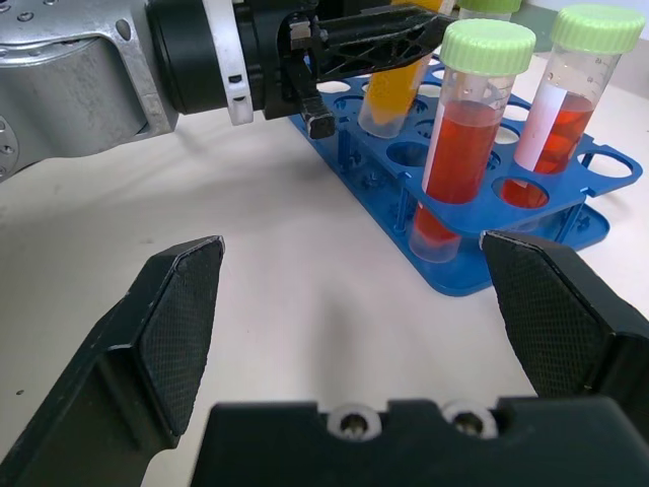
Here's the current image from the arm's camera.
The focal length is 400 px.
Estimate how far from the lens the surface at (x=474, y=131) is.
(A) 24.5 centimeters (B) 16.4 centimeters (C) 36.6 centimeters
B
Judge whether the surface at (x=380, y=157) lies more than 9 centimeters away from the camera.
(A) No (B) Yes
B
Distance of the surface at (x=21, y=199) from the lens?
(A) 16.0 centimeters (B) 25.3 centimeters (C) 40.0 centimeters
B
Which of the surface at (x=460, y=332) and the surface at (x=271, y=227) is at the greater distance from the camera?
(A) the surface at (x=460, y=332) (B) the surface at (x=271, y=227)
B
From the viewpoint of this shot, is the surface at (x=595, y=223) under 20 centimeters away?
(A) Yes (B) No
B
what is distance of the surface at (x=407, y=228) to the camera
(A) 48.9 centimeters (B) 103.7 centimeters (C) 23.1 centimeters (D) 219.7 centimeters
C
